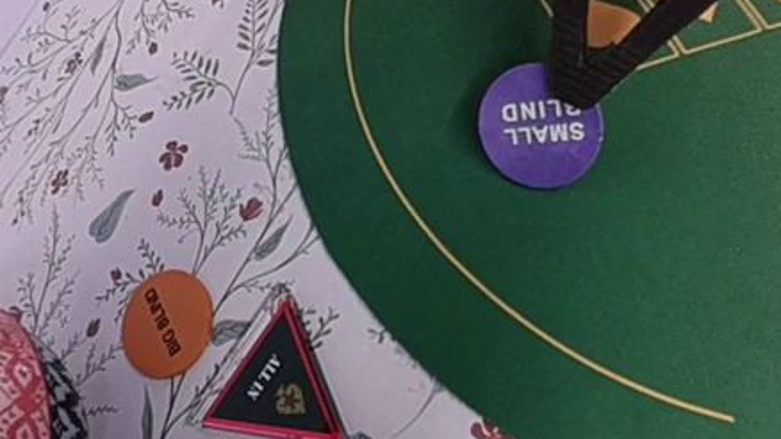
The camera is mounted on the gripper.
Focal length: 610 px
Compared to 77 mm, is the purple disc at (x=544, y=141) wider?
no
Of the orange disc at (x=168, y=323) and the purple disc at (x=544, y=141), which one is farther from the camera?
the orange disc
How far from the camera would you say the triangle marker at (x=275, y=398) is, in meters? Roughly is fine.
0.23 m
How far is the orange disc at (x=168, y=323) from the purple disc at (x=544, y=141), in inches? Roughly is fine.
7 in
